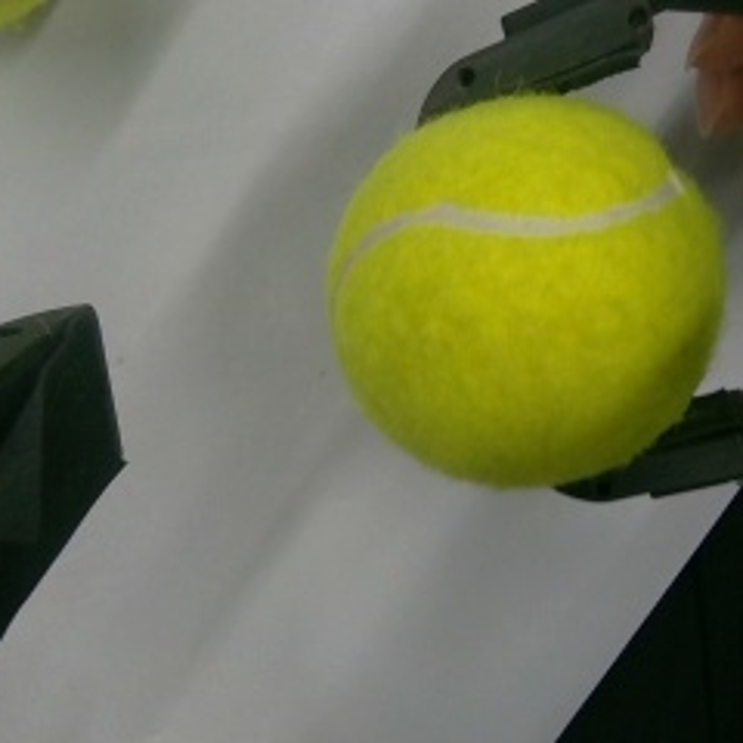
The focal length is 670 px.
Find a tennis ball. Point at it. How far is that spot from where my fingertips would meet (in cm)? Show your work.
Where the fingertips would meet: pixel (444, 342), depth ≈ 10.8 cm
Tennis ball: pixel (527, 267), depth ≈ 7.7 cm
Forward = object depth - fingertip depth = 7.7 - 10.8 = -3.1 cm
Right of the fingertips ≈ 0.8 cm
Down from the fingertips ≈ -0.7 cm
Total distance = √(forward² + right² + down²) = √((-3.1)² + 0.8² + (-0.7)²) = 3.3 cm
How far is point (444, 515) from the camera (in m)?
0.204
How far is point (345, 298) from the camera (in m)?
0.088
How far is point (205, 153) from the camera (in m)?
0.179
